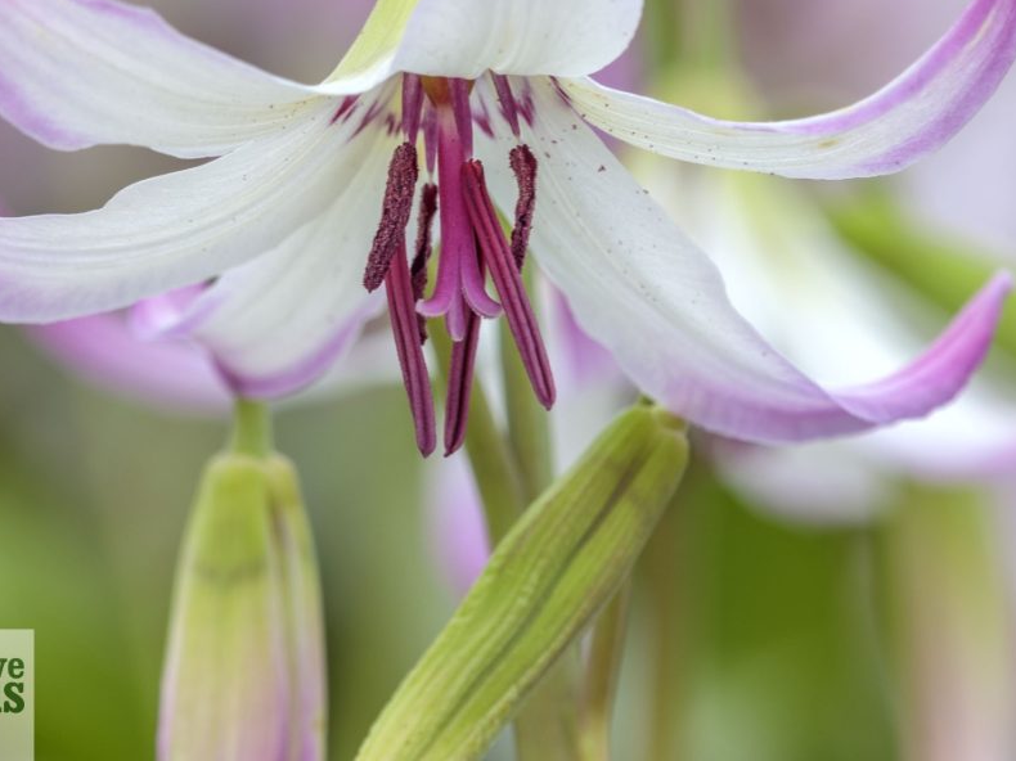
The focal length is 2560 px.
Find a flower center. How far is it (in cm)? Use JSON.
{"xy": [457, 250], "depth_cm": 13.1}
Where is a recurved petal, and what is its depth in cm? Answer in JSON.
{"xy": [81, 242], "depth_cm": 12.7}
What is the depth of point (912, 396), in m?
0.124
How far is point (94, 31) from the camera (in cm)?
12.1
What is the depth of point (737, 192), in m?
0.190
